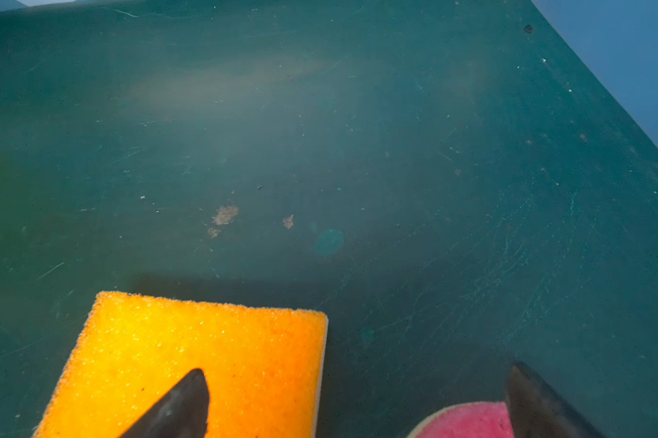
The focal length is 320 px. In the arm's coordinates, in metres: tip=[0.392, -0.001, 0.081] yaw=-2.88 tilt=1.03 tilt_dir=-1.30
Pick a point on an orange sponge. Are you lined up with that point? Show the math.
Orange sponge: at (146, 338)
Where the gripper would land if lowered straight down: (350, 394)
Offset right in the picture ≈ -0.095 m
Offset up in the picture ≈ 0.021 m
Picture right, in the arm's axes = (cos(yaw), sin(yaw)) = (cos(-2.88), sin(-2.88)) = (-0.966, -0.259)
Picture up, in the arm's axes = (-sin(yaw), cos(yaw)) = (0.259, -0.966)
Move = offset right × picture right + offset up × picture up = -0.095 × (-0.966, -0.259) + 0.021 × (0.259, -0.966) = (0.097, 0.004) m
Target = tip + move = (0.392, -0.001) + (0.097, 0.004) = (0.489, 0.003) m
Length of the move = √(0.097² + 0.004²) = 0.097 m
Lined up (within 0.02 m)? 0.097 ≥ 0.02, so no
